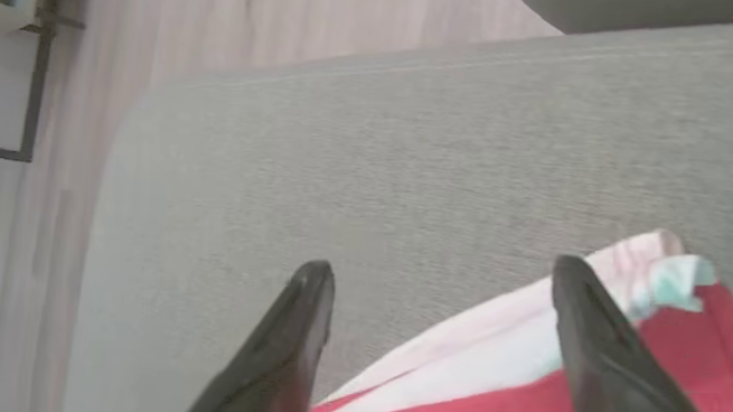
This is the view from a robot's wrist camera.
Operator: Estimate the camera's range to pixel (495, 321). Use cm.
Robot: Close to 19.4 centimeters.
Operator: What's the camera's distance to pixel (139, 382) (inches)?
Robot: That's 16.3 inches.
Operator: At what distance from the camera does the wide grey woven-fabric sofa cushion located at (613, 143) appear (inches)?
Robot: Approximately 7.5 inches.
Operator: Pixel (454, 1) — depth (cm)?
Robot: About 74.3 centimeters.
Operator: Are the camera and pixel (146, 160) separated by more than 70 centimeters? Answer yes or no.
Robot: No.
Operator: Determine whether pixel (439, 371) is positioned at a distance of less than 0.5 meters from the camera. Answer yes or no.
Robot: Yes.
